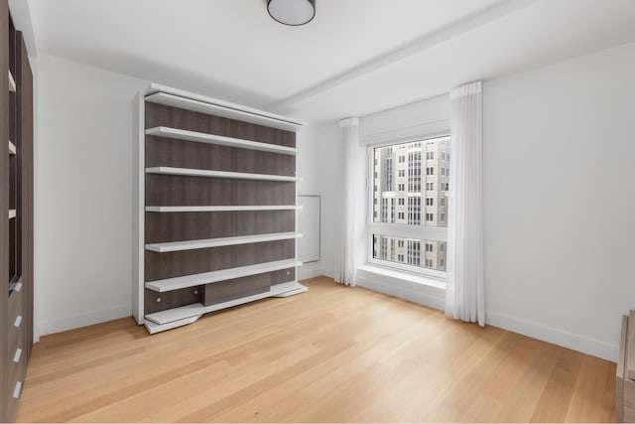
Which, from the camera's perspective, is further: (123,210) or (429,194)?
(429,194)

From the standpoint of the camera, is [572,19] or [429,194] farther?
[429,194]

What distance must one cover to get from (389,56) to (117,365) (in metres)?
3.12

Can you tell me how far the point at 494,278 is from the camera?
2727 mm

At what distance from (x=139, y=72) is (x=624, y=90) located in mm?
4022

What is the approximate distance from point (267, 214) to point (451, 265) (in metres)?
2.19

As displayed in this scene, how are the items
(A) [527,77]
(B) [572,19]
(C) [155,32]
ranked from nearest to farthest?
(B) [572,19] < (C) [155,32] < (A) [527,77]

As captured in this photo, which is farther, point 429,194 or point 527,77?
point 429,194

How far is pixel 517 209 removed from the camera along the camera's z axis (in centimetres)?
258

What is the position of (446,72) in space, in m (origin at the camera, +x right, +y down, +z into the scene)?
(1.14, -1.23, 2.55)

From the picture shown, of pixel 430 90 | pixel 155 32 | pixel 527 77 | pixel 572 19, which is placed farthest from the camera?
pixel 430 90

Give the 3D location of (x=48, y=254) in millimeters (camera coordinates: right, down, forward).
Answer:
(-2295, 364, 2455)

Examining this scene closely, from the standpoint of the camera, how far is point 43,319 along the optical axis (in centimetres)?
243

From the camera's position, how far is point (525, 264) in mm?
2551

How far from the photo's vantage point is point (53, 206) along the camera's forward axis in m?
2.47

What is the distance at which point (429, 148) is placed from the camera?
3.43 metres

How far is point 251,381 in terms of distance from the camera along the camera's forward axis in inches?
73.3

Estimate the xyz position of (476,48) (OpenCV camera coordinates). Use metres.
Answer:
(1.18, -1.21, 2.13)

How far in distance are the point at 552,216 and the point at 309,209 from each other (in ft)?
9.28

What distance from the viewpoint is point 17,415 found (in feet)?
5.04

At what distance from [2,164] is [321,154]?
3579 mm

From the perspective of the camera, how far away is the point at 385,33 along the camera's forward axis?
210 cm

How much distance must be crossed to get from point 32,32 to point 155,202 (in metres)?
1.45
